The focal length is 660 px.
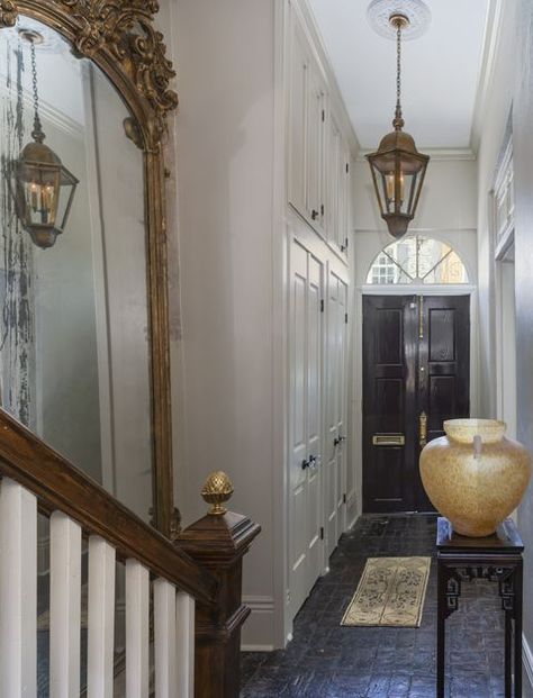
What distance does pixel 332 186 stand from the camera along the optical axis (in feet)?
16.6

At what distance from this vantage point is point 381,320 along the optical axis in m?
6.55

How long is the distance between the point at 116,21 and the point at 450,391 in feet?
15.8

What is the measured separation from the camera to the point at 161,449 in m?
3.02

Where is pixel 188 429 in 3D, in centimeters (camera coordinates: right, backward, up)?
(-41, -343, -42)

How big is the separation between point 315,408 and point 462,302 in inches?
108

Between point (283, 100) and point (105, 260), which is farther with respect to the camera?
point (283, 100)

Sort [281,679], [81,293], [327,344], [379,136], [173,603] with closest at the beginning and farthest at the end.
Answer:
1. [173,603]
2. [81,293]
3. [281,679]
4. [327,344]
5. [379,136]

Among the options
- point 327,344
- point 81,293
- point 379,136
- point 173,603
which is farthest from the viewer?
point 379,136

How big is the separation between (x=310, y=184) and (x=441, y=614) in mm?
2874

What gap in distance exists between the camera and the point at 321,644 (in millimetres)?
3453

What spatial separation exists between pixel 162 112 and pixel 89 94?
657 millimetres

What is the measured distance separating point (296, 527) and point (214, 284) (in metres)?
1.47

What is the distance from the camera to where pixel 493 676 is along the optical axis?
3.05 metres

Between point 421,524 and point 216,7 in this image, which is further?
point 421,524

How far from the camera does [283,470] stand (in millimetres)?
3389

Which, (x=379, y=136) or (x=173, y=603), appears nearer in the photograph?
(x=173, y=603)

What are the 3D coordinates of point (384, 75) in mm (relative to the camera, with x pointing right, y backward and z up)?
(835, -4672, 1942)

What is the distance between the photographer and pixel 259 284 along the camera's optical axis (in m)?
3.38

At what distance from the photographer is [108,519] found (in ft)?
3.64

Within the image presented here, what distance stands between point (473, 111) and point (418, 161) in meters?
1.90

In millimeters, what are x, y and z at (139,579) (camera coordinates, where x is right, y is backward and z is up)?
(-235, -1224, -429)

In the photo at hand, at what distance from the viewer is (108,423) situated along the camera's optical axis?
8.48ft
